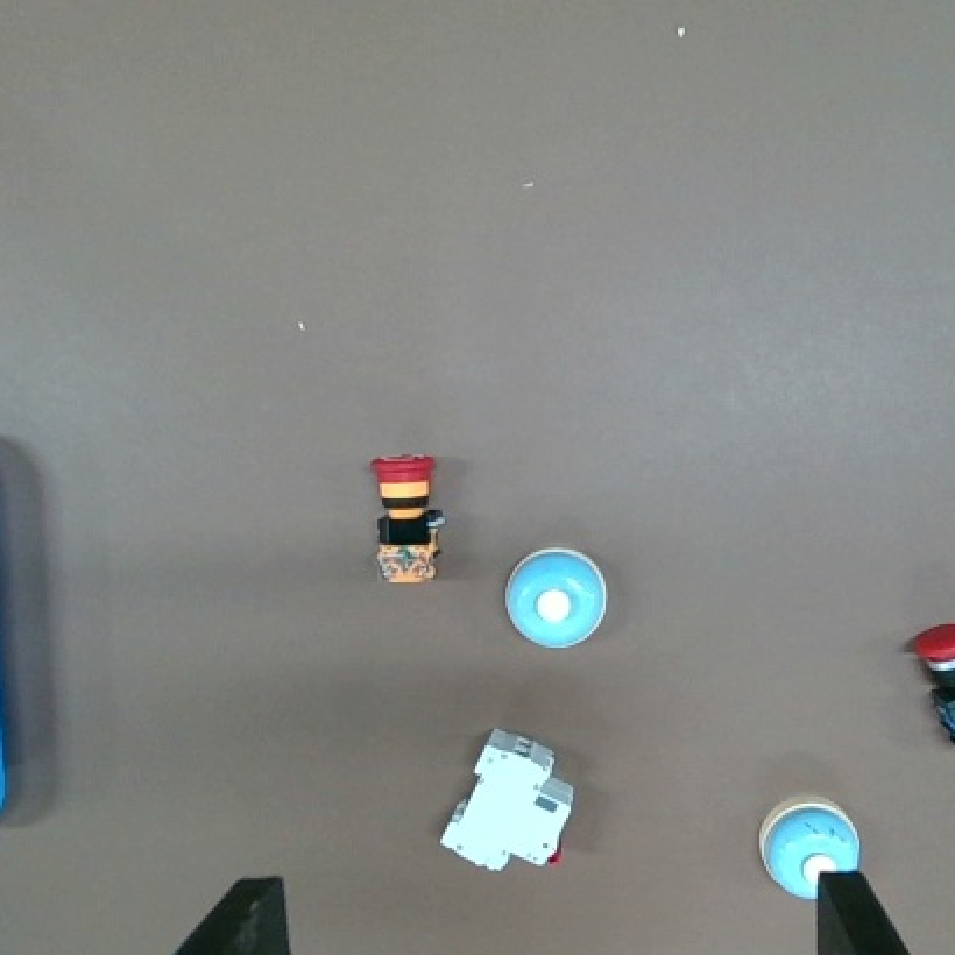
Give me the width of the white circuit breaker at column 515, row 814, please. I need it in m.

about 0.059 metres

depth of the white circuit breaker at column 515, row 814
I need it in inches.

about 22.3 inches

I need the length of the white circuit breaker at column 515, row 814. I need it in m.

about 0.085 metres

